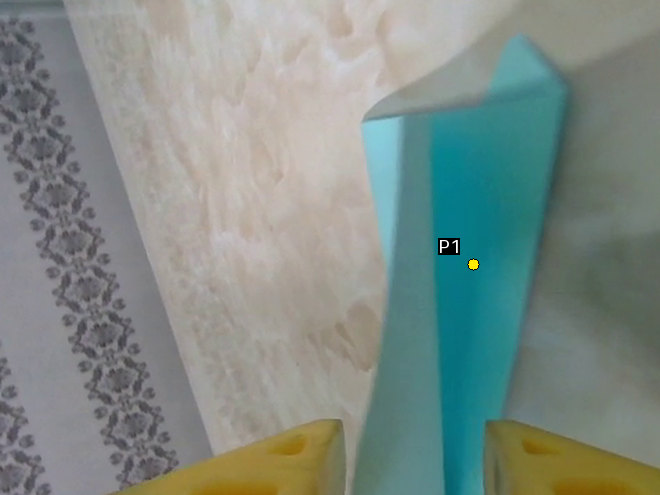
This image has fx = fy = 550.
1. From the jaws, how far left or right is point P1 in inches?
Right: 0.6 inches
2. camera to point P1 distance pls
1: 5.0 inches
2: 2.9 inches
1
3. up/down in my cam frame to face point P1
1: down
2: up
2
